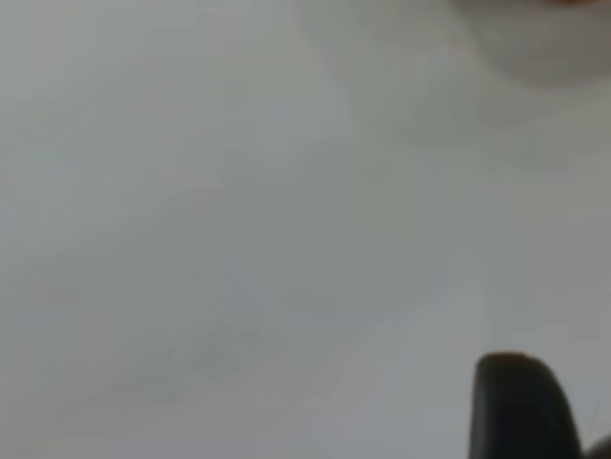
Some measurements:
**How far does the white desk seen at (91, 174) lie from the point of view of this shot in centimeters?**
50.6 cm.

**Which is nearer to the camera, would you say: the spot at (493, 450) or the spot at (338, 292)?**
The spot at (493, 450).

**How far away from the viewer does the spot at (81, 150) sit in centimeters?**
51.1 cm.

